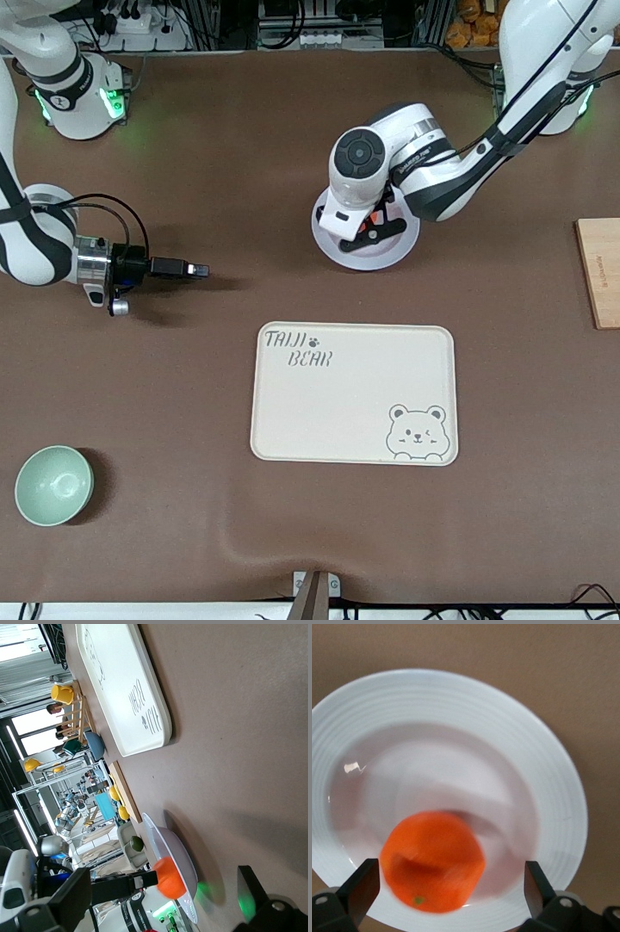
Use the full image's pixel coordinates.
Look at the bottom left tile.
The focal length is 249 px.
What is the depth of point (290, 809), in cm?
14.6
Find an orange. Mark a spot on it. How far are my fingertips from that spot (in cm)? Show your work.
Where the fingertips would meet: at (164, 869), depth ≈ 16.4 cm
Orange: at (168, 877), depth ≈ 42.2 cm
Forward = object depth - fingertip depth = 42.2 - 16.4 = 25.8 cm
Right of the fingertips ≈ -1.1 cm
Down from the fingertips ≈ 10.9 cm
Total distance = sqrt(forward^2 + right^2 + down^2) = sqrt(25.8^2 + (-1.1)^2 + 10.9^2) = 28.0 cm
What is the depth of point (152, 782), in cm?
46.7
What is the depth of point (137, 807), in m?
0.83
